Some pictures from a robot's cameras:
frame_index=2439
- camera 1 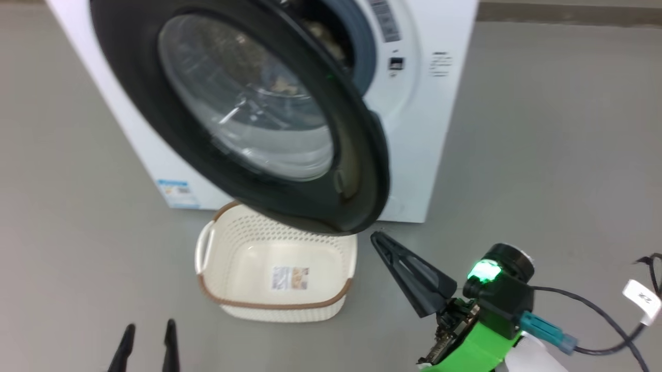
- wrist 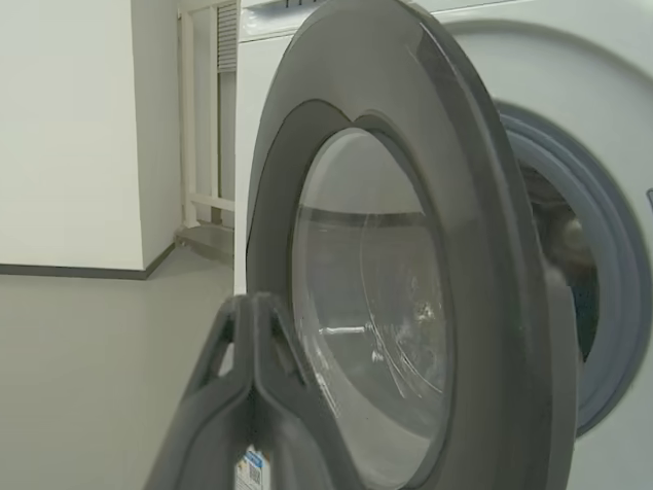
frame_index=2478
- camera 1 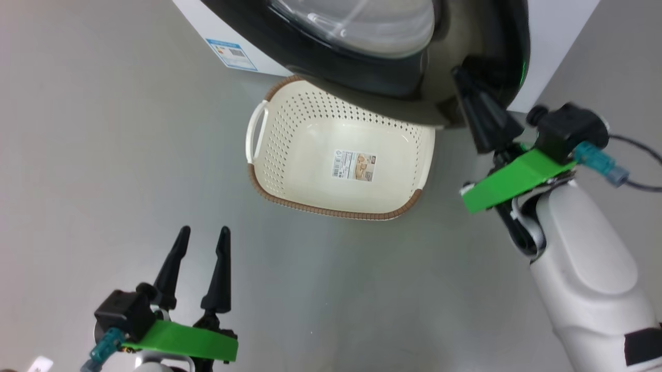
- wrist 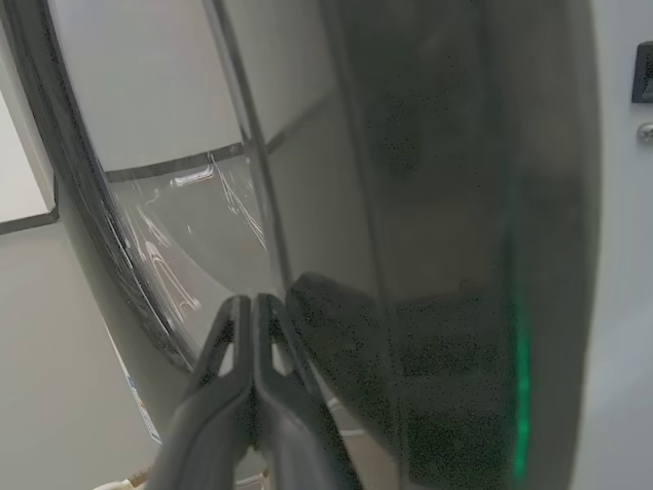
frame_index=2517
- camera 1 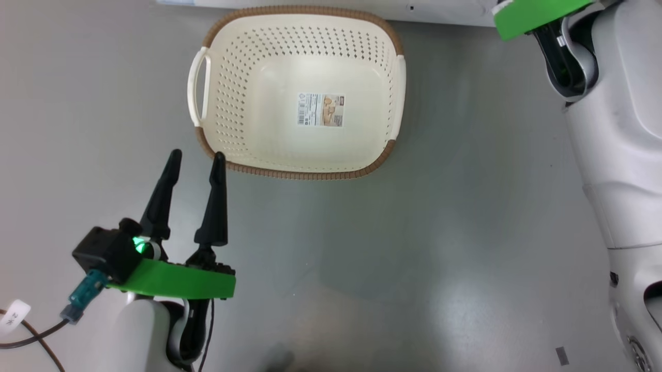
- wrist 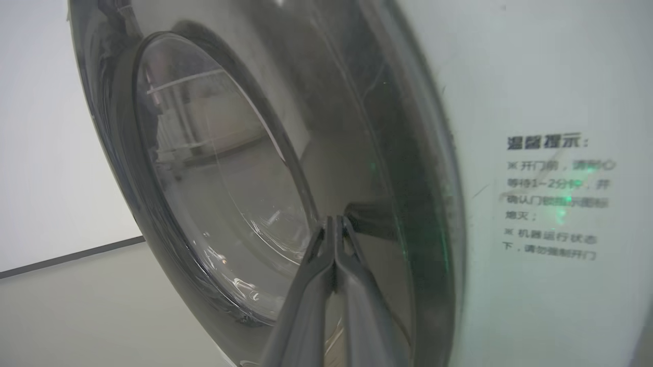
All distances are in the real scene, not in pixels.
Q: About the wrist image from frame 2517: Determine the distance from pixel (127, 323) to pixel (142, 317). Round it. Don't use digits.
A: five centimetres
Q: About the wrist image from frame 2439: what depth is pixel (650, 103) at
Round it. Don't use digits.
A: thirty-five centimetres
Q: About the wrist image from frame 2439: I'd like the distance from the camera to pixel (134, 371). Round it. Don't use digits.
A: one hundred ten centimetres
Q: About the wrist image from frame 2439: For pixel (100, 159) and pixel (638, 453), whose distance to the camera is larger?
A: pixel (100, 159)
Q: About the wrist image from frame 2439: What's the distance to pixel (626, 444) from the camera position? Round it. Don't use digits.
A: forty centimetres
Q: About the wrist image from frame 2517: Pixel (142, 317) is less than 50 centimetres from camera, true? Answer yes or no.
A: no
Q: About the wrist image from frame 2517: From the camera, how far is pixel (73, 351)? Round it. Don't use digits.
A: seventy centimetres
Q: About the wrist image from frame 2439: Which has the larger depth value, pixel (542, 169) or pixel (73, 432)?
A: pixel (73, 432)
